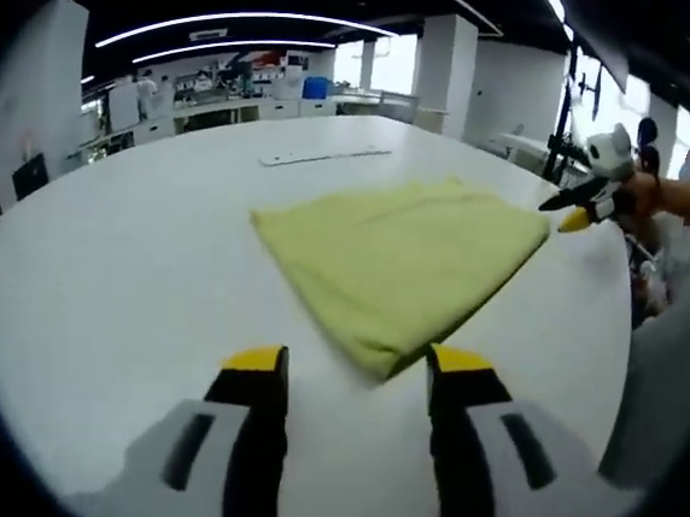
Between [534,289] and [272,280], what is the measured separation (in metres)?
0.255

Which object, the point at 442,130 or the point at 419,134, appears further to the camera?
the point at 442,130

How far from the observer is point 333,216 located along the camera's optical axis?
0.937 feet

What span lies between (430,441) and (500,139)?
248.3cm

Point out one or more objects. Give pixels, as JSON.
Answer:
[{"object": "white worktop", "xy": [113, 260]}]

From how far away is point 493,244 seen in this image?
0.875 ft

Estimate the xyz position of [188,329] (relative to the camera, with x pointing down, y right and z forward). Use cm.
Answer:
(5.2, -11.3, 15.4)

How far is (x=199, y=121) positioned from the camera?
245.8 cm

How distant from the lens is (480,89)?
3658 millimetres

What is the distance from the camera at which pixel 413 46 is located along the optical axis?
13.043 ft

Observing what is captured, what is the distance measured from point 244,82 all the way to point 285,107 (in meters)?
4.163

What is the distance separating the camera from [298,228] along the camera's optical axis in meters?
0.262

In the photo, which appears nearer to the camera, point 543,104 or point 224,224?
point 224,224

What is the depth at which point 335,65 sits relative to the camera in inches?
216.80

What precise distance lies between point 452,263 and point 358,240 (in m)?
0.096

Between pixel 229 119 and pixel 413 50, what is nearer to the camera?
pixel 229 119

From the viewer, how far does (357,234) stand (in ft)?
0.853

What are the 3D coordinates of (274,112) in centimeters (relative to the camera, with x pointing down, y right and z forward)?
(-136.0, -67.9, 204.9)
